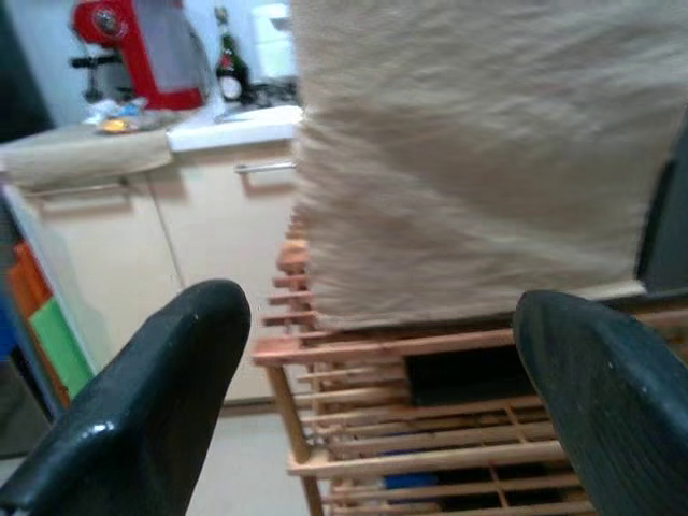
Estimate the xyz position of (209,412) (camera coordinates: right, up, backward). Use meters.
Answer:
(-0.025, -0.028, -0.079)

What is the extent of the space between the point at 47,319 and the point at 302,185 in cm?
89.0

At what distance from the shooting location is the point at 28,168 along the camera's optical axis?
861 mm

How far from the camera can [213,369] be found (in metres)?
0.081

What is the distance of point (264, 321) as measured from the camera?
538 millimetres

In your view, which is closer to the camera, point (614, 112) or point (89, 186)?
point (614, 112)

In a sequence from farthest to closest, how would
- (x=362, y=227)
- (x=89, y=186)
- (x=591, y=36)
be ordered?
1. (x=89, y=186)
2. (x=362, y=227)
3. (x=591, y=36)

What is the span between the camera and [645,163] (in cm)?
36.7

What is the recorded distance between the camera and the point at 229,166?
34.62 inches

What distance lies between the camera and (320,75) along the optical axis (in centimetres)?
34.5

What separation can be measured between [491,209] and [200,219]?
696mm

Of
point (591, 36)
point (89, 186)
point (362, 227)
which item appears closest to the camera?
point (591, 36)

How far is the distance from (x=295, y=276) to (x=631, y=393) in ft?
1.986

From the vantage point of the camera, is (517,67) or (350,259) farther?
(350,259)

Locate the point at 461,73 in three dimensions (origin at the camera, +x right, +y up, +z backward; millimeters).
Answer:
(88, 141, -334)

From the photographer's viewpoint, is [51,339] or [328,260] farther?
[51,339]

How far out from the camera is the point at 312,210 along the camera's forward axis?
15.87 inches

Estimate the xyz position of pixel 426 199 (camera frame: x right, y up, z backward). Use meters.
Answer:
(0.069, 0.051, -0.385)

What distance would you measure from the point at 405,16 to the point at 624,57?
0.168 m

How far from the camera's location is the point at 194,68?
1175 mm

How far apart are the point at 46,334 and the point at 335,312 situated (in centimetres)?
84.9

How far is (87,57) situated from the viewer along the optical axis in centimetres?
116.6

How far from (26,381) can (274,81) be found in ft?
3.101
